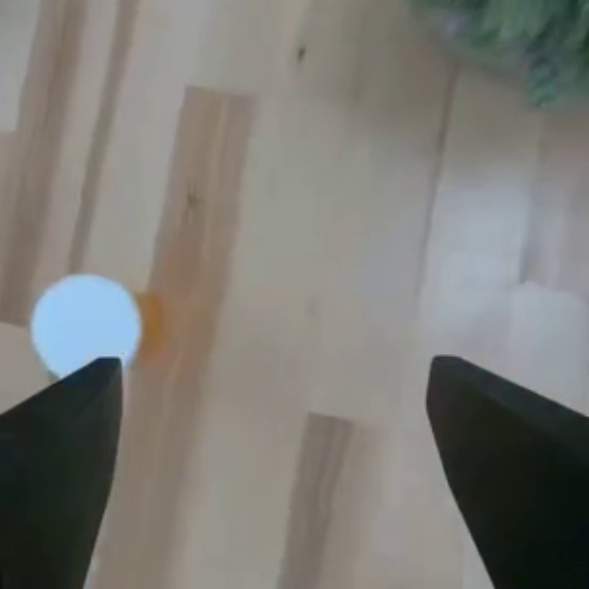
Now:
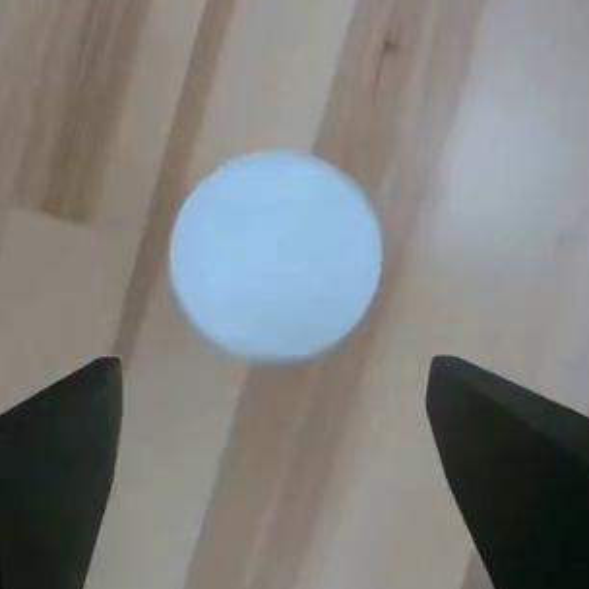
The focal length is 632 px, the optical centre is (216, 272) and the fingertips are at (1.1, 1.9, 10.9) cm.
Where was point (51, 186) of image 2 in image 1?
[1, 305]
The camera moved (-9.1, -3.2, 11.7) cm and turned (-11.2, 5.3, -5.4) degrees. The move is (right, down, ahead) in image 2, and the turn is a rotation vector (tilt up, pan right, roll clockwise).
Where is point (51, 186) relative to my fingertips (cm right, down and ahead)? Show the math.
In image 1: (1, 305)
Lens distortion: small
With the camera's turn undone = (1, 305) rotated by (11.2, -5.3, 5.4) degrees = (-66, 155)
Parallax in x = -66 - 51 = -117 px
Pixels from centre = -66 - 216 = -282 px
Depth = (focal length * move right - pixels from centre * move ahead) / parallax = (632 * (-9.1) - (-282) * 11.7) / (-117) = (-5751.2 - (-3299.4)) / (-117) = -2451.8 / (-117) = 21.0 cm
Right of the camera = (x - centre x) * depth / focal length = (51 - 216) * 21.0 / 632 = -5.5 cm
Down from the camera = (y - centre y) * depth / focal length = (186 - 272) * 21.0 / 632 = -2.9 cm
Offset = (right, down, depth) - fingertips = (-5.5, -2.9, 21.0) - (1.1, 1.9, 10.9) = (-6.6, -4.8, 10.1) cm
Would closing now pinch that exact spot? no
